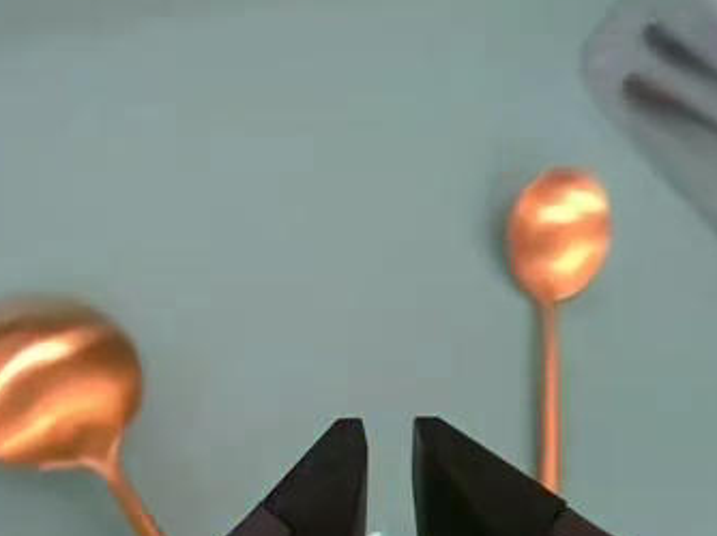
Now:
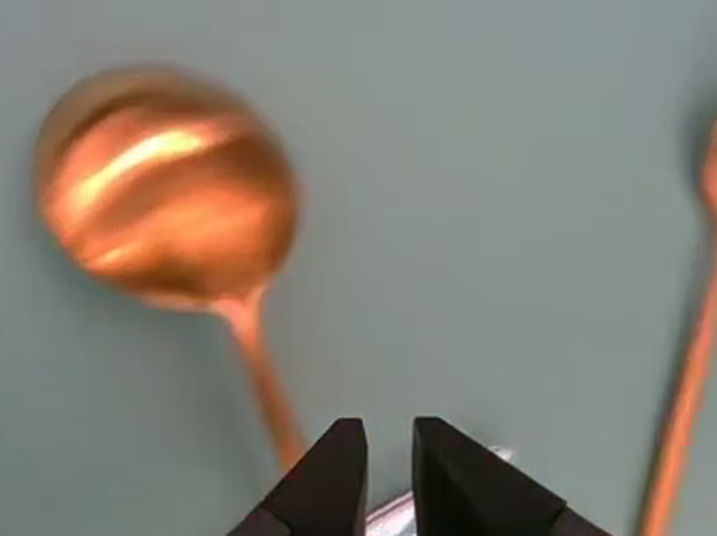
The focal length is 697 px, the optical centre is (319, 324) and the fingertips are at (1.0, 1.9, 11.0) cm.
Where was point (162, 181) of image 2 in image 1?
[39, 381]
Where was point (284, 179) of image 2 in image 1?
[134, 361]
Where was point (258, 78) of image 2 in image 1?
[117, 289]
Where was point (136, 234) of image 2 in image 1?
[24, 423]
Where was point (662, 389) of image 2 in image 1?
[527, 450]
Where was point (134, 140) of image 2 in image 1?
[13, 356]
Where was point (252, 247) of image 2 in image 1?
[111, 415]
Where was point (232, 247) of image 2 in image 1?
[97, 419]
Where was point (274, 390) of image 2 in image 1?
[144, 520]
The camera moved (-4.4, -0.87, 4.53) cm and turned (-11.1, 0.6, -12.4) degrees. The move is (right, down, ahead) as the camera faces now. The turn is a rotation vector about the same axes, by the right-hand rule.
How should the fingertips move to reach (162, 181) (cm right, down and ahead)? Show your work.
Same point in image 1: (39, 381)
Lens distortion: small
Corrected for the turn = (39, 381) rotated by (11.1, -0.6, 12.4) degrees = (36, 183)
Disparity in x = 36 - 162 = -126 px
Pixels from centre = 36 - 319 = -283 px
Depth = (focal length * move right - pixels from centre * move ahead) / disparity = (697 * (-4.4) - (-283) * 4.53) / (-126) = (-3066.8 - (-1281.99)) / (-126) = -1784.81 / (-126) = 14.2 cm
Right of the camera = (x - centre x) * depth / focal length = (162 - 319) * 14.2 / 697 = -3.2 cm
Down from the camera = (y - centre y) * depth / focal length = (181 - 324) * 14.2 / 697 = -2.9 cm
From the fingertips = (right, down, depth) - fingertips = (-3.2, -2.9, 14.2) - (1.0, 1.9, 11.0) = (-4.2, -4.8, 3.2) cm
If I closed now, would that point be between the fingertips? no
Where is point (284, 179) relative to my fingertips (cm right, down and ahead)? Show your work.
Same point in image 1: (134, 361)
Lens distortion: small
Corrected for the turn = (134, 361) rotated by (11.1, -0.6, 12.4) degrees = (135, 184)
Disparity in x = 135 - 284 = -149 px
Pixels from centre = 135 - 319 = -184 px
Depth = (focal length * move right - pixels from centre * move ahead) / disparity = (697 * (-4.4) - (-184) * 4.53) / (-149) = (-3066.8 - (-833.52)) / (-149) = -2233.28 / (-149) = 15.0 cm
Right of the camera = (x - centre x) * depth / focal length = (284 - 319) * 15.0 / 697 = -0.8 cm
Down from the camera = (y - centre y) * depth / focal length = (179 - 324) * 15.0 / 697 = -3.1 cm
From the fingertips = (right, down, depth) - fingertips = (-0.8, -3.1, 15.0) - (1.0, 1.9, 11.0) = (-1.8, -5.0, 4.0) cm
If I closed now, would that point be between the fingertips? no
